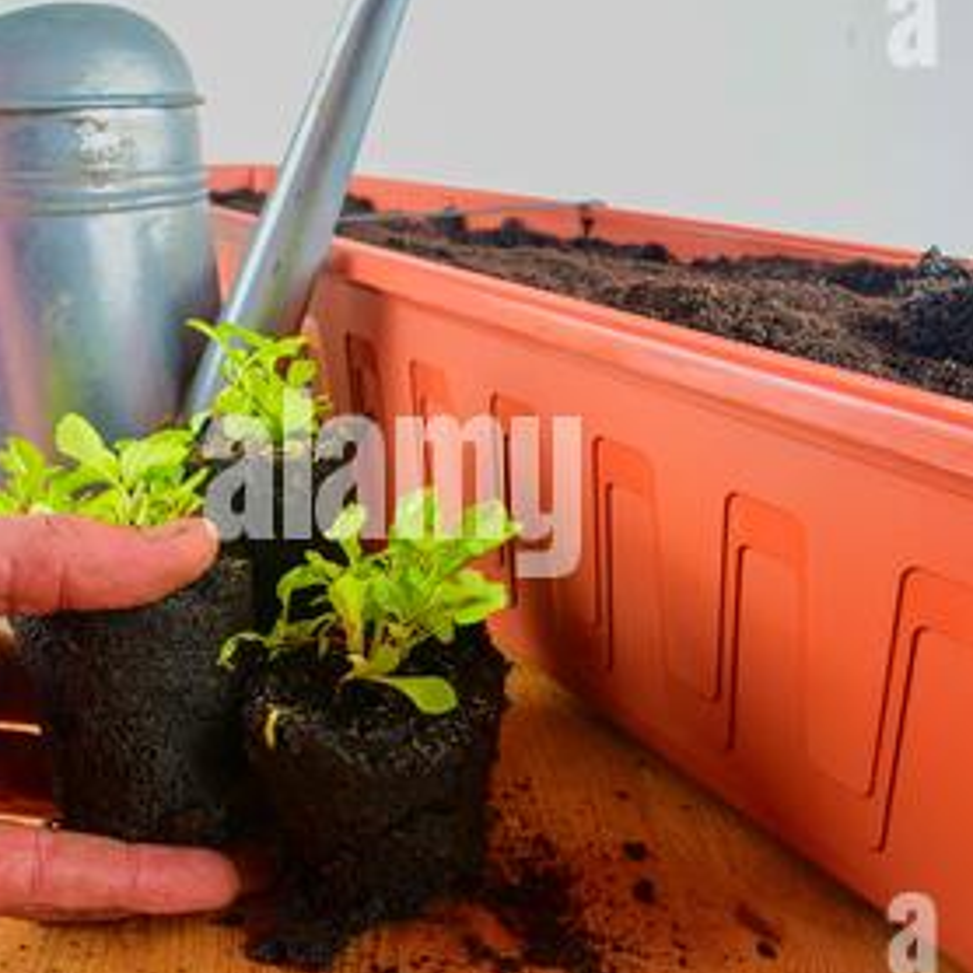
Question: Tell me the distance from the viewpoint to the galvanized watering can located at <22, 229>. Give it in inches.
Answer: Estimated at 29.7 inches.

